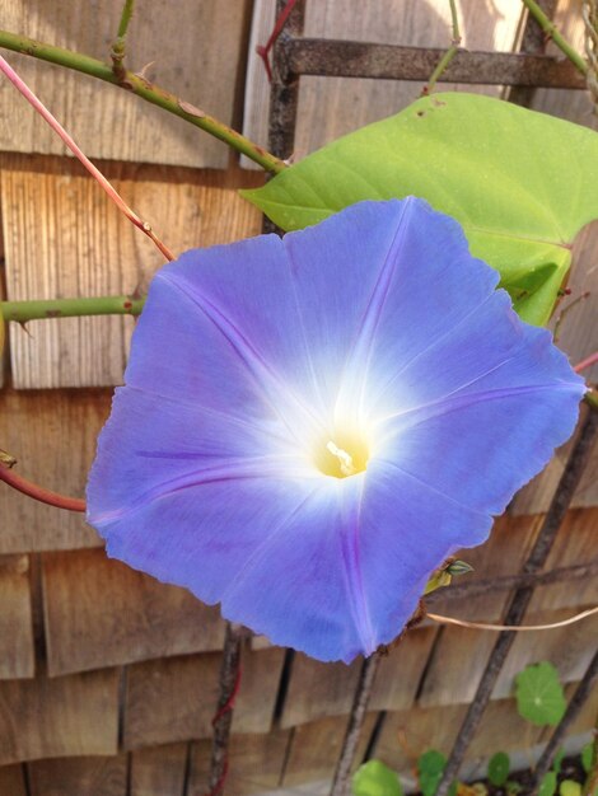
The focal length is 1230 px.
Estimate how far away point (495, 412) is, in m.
0.218
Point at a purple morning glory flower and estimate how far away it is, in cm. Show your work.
Pixel: (325, 424)
Opposite edges: (118, 557), (508, 301)
Span in pixels = sqrt((508 - 118)^2 + (557 - 301)^2) = 467 px
Actual span: about 8.5 cm
Depth = focal length * actual span / span in pixels = 1230 * 8.5 / 467 = 22.4 cm
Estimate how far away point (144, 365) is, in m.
0.227
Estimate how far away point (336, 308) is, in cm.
23.2
